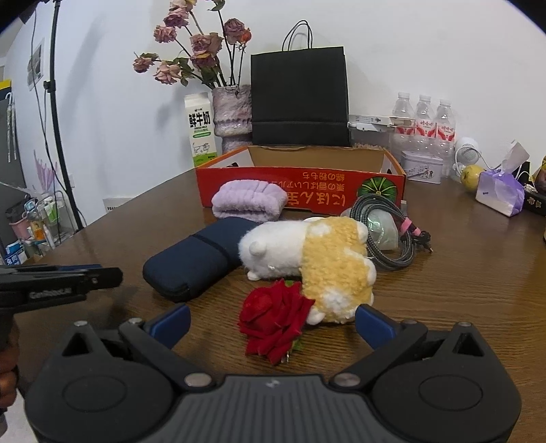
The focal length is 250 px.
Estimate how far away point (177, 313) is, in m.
0.113
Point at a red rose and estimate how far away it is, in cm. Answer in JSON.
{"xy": [273, 314], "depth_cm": 15.9}
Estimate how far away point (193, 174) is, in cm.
66.6
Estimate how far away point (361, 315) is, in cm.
12.3
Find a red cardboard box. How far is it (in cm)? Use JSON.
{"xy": [323, 179], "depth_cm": 34.1}
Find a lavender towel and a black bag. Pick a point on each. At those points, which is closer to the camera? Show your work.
Lavender towel: at (255, 200), depth: about 33.4 cm
Black bag: at (300, 99), depth: about 55.8 cm
Depths: 33.4 < 55.8
Closer to the camera: lavender towel
